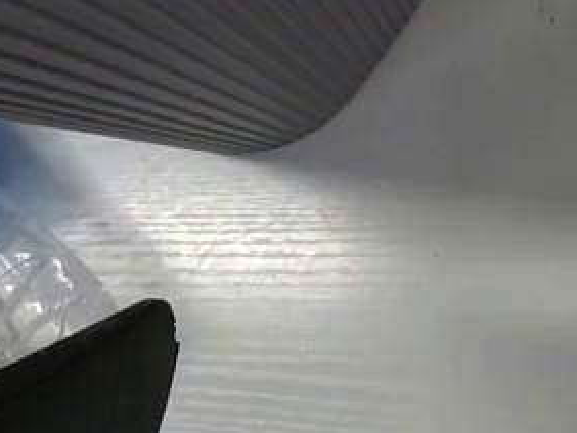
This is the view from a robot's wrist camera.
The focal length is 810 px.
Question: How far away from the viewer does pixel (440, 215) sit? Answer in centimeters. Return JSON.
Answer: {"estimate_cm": 28.0}

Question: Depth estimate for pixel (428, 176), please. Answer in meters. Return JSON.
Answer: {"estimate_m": 0.283}

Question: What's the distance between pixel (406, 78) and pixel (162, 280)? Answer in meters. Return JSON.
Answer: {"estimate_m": 0.117}

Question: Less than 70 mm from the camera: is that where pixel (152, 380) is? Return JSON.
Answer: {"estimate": false}

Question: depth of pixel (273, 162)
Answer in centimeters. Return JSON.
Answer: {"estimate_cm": 30.1}

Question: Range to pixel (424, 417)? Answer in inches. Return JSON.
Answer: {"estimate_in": 10.9}

